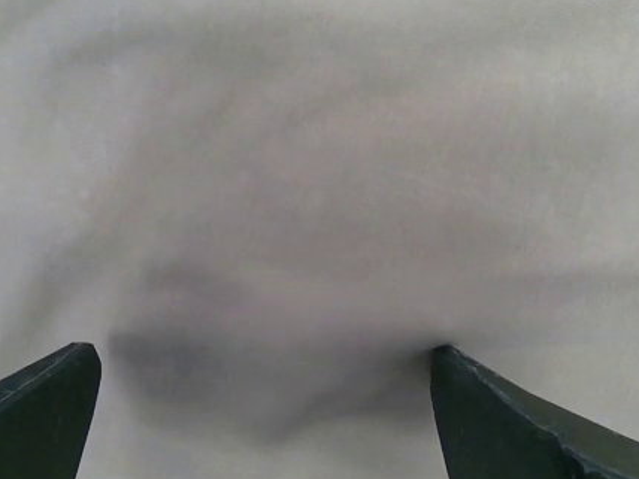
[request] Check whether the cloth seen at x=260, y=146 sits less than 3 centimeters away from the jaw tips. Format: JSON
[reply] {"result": false}
